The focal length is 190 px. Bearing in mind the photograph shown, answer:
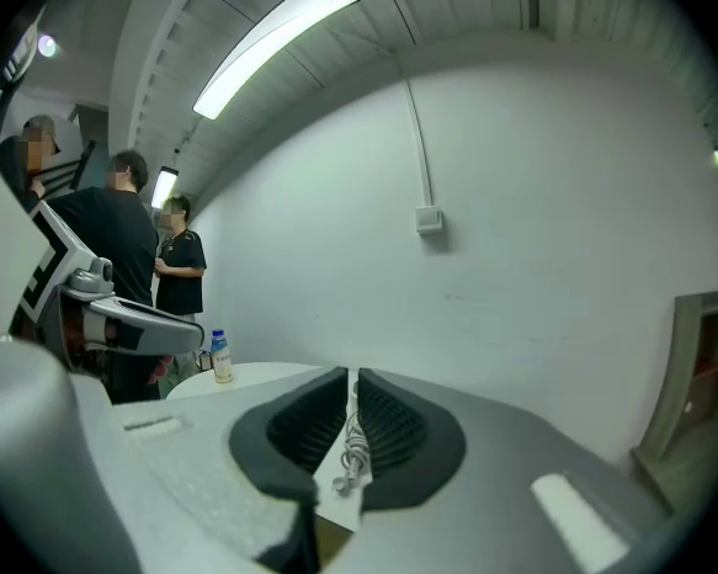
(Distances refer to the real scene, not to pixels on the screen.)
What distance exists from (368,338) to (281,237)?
31.36 inches

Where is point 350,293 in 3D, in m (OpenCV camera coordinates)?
(-0.038, 0.030, 0.819)

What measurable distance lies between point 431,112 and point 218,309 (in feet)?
7.31

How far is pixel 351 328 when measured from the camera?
31.97 inches

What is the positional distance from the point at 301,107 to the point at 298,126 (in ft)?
0.77

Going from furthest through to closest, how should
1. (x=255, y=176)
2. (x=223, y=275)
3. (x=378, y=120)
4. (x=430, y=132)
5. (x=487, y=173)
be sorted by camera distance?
(x=223, y=275), (x=255, y=176), (x=378, y=120), (x=430, y=132), (x=487, y=173)

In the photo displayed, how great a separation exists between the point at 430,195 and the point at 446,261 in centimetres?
26.7

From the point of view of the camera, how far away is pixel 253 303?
1.22m

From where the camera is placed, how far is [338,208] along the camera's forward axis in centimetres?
86.1

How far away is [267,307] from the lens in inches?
44.36

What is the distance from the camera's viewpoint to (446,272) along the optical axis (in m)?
0.63

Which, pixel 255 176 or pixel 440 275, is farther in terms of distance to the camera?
pixel 255 176

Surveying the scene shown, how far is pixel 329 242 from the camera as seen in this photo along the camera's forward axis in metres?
0.88

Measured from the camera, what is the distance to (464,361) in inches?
23.06

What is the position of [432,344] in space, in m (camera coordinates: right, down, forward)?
(0.268, 0.210, 0.643)

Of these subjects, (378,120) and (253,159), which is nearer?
(378,120)

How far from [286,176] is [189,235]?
3.410 ft

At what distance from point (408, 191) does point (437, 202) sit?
133 mm

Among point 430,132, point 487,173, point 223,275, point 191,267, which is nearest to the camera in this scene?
point 487,173

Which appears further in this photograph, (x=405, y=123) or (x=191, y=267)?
(x=191, y=267)

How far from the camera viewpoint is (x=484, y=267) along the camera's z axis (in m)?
0.56

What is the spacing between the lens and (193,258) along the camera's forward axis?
1192 millimetres

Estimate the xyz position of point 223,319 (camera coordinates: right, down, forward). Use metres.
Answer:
(-1.266, 0.323, 1.503)
